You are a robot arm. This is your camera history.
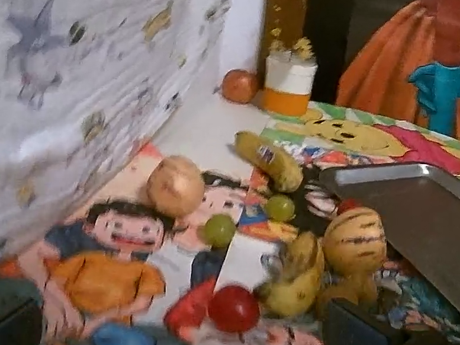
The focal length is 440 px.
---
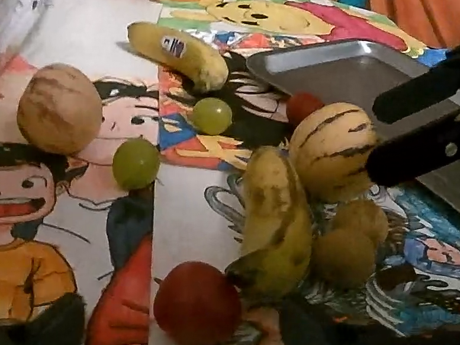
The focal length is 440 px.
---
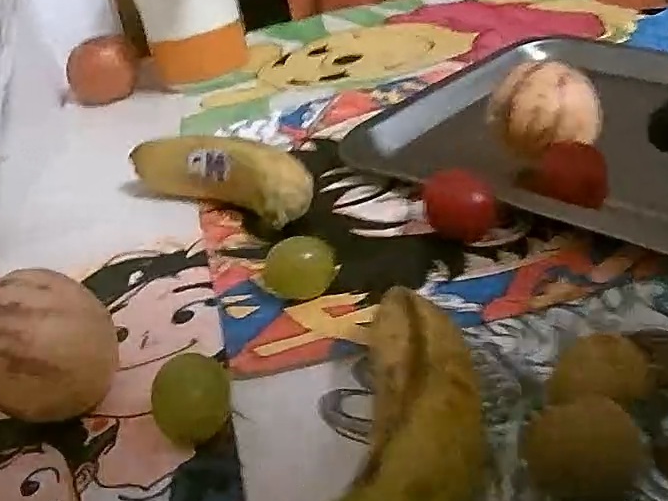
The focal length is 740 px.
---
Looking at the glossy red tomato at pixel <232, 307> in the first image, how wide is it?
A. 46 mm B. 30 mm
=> B
